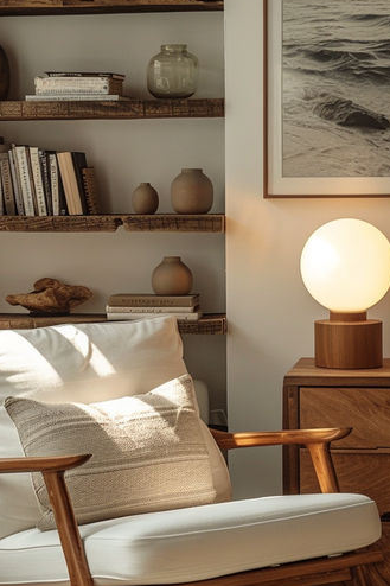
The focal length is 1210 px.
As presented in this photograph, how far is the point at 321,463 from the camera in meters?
3.24

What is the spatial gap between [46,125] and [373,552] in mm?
1948

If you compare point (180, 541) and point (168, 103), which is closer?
point (180, 541)

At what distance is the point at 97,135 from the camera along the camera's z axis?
4184 mm

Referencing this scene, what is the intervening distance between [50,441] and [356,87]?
161cm

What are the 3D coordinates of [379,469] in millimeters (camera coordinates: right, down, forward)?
(531, 505, 3454)

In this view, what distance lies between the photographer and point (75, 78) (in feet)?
12.9

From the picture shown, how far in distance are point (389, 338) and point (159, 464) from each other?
1.13 metres

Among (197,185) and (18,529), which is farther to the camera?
(197,185)

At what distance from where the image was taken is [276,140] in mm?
3926

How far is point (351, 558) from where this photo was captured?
9.82 ft

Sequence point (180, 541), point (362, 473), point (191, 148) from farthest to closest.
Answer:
point (191, 148) → point (362, 473) → point (180, 541)

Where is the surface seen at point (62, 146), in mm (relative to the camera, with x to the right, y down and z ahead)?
(-461, -508, 4203)

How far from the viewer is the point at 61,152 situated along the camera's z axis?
408cm

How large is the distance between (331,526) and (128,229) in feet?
4.63

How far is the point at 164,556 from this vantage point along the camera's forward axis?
2.70m

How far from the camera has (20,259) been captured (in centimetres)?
424

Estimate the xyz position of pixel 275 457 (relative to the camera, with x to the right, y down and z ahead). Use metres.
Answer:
(0.27, 0.55, 4.02)

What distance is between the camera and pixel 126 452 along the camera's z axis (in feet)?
10.1

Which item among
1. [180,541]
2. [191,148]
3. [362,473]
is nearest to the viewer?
[180,541]

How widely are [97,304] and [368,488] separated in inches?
49.1

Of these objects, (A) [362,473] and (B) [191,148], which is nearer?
(A) [362,473]

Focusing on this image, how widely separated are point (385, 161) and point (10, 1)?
132 centimetres
